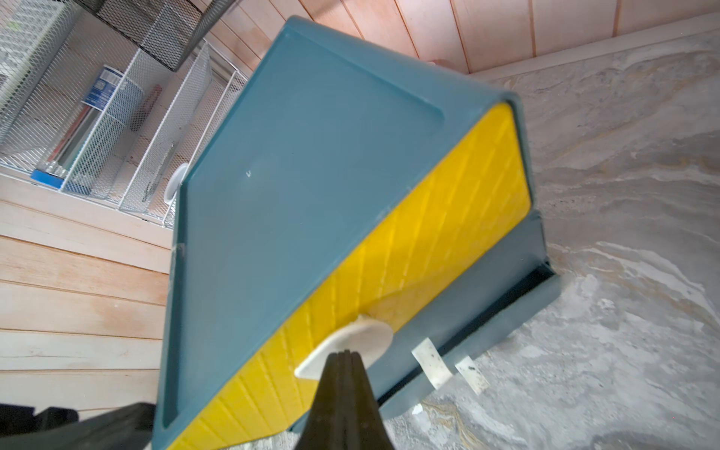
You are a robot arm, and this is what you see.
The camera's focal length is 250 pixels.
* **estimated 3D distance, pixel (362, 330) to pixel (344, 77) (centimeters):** 10.3
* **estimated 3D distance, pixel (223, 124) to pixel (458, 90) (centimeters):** 20.3
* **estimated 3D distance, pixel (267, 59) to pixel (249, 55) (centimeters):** 44.3
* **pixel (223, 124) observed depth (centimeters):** 21.5
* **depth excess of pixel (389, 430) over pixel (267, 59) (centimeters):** 7.1
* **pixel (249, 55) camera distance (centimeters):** 54.5
